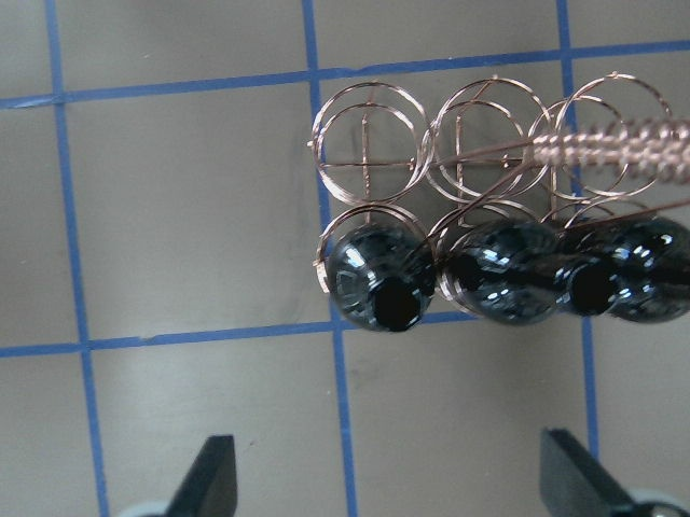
Q: I want to know how far pixel [551, 386] is from the camera. I need it in inches. Just the number.
A: 18.8
Q: Estimate how far from the lens pixel [88, 326] is. I need it in inches. Just the number.
A: 18.9
Q: What's the range from the camera to pixel [625, 92]? I need it in inches. Just the number.
A: 18.2
Q: What is the distance between the camera and pixel [142, 42]? I need it in inches. Just the number.
A: 18.3
Q: is pixel [98, 183] further away than 40 inches from cam
True or false?
A: False
Q: What's the z-distance of pixel [162, 247] from the camera? I need it in inches. Just the number.
A: 18.7
Q: Please determine how far apart pixel [142, 42] and pixel [162, 247] are. I need it in inches. Just the number.
A: 7.6
